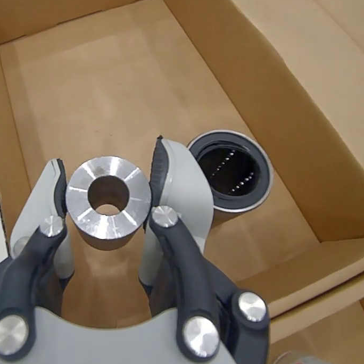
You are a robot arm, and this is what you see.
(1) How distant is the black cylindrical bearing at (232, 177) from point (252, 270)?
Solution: approx. 3.0 in
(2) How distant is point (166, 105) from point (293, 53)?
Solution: approx. 4.3 in
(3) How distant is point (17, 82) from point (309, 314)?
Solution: approx. 11.6 in
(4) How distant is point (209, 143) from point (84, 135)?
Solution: approx. 4.8 in
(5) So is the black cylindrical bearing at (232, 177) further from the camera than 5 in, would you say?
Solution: yes
